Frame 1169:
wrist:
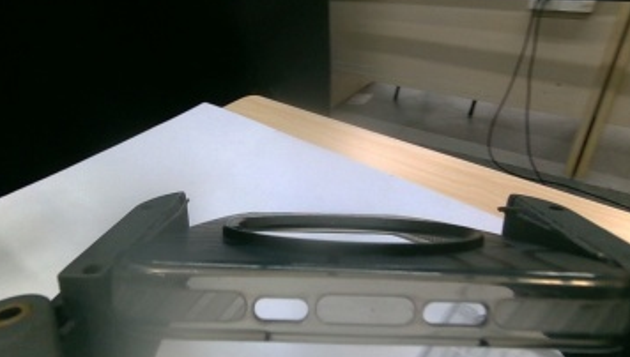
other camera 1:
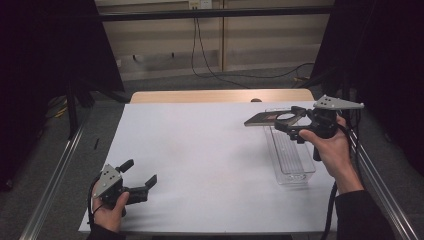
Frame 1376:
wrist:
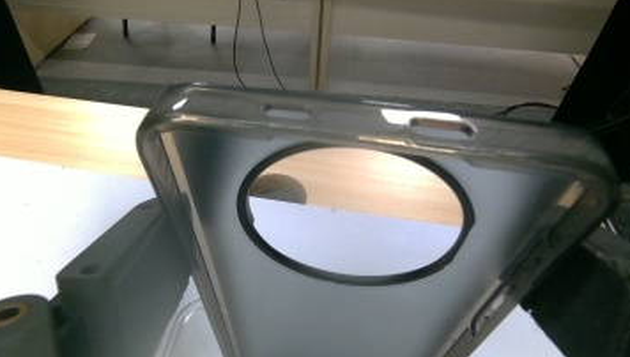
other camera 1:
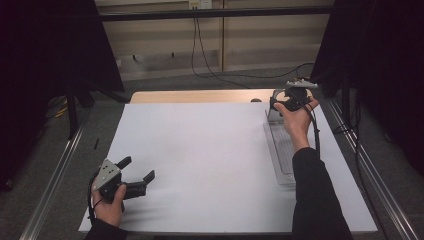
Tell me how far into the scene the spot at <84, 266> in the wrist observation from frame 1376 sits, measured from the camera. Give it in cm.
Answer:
6.5 centimetres
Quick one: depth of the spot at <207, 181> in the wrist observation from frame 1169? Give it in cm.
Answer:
48.9 centimetres
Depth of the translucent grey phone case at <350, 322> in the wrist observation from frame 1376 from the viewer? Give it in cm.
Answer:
10.7 centimetres
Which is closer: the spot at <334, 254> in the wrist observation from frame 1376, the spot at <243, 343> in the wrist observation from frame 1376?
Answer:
The spot at <243, 343> in the wrist observation from frame 1376
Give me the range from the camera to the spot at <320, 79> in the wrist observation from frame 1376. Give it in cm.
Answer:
149.8 centimetres
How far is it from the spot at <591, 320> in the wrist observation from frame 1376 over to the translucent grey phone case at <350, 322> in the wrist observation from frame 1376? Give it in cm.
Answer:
5.6 centimetres
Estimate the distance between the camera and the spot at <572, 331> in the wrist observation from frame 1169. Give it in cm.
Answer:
6.3 centimetres
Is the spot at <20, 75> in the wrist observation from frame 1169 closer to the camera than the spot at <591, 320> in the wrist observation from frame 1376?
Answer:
No
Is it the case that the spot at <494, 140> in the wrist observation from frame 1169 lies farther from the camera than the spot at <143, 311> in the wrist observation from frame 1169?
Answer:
Yes
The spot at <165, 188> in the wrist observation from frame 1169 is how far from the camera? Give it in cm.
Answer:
48.6 centimetres
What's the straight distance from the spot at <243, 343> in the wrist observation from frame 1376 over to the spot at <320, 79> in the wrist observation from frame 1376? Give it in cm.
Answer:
143.2 centimetres
